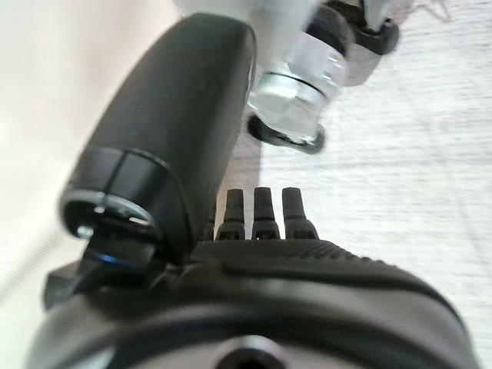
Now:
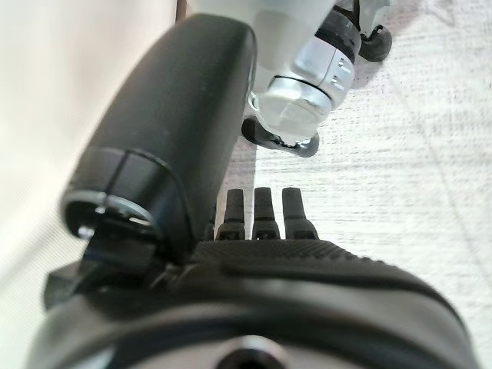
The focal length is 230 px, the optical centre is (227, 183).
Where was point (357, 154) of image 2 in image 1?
[364, 151]
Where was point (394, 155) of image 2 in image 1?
[401, 153]
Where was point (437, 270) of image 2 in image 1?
[445, 269]
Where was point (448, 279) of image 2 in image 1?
[455, 279]
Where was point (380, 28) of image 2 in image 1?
[389, 22]
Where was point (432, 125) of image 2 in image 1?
[439, 123]
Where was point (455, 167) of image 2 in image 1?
[462, 166]
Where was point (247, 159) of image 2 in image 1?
[253, 157]
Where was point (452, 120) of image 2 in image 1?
[458, 117]
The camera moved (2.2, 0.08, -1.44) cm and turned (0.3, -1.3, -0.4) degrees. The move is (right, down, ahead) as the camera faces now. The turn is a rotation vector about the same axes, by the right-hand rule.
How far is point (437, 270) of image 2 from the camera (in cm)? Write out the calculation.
Same point in image 1: (445, 269)
Lens distortion: small
With the camera's turn undone = (445, 269) rotated by (-0.3, 1.3, 0.4) degrees = (455, 274)
Shift in x = 455 - 437 = 18 px
Pixels from centre = 455 - 227 = 228 px
Depth = (focal length * move right - pixels from centre * move ahead) / shift = (230 * 2.2 - 228 * (-1.44)) / 18 = (506 - (-328.32)) / 18 = 834.32 / 18 = 46.4 cm
